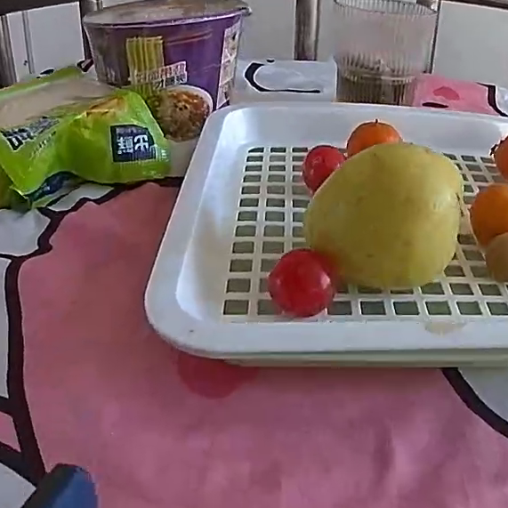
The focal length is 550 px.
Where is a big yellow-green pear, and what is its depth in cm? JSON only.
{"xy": [383, 219], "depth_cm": 22.2}
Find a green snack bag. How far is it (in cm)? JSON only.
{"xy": [63, 137], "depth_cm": 30.6}
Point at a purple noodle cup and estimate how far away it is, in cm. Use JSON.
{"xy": [165, 52], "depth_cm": 34.6}
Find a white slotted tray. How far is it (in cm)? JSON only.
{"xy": [189, 250], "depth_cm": 24.2}
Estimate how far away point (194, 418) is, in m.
0.211
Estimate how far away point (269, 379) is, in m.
0.229
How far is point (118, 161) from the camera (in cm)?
32.5
